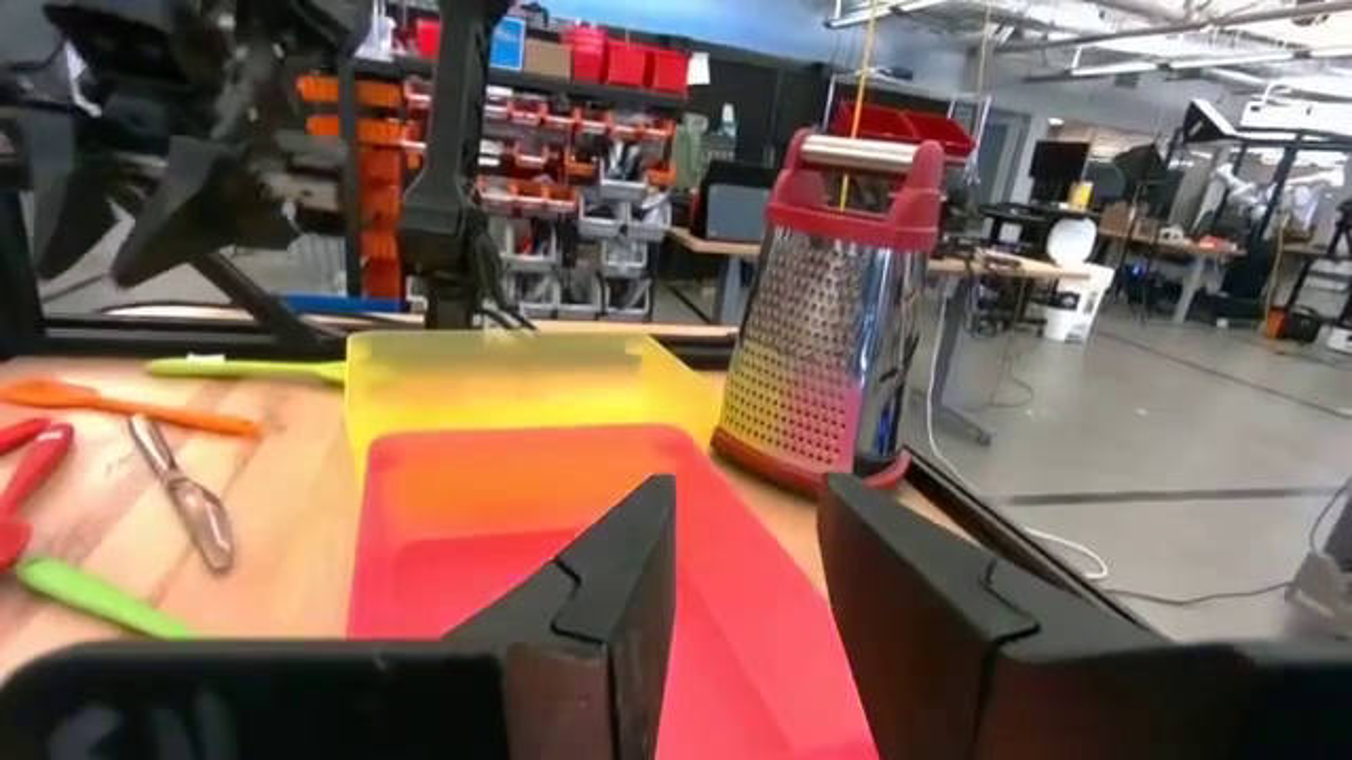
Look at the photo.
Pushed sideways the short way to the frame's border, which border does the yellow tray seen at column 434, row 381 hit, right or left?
left
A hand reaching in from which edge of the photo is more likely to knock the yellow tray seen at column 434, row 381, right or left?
left
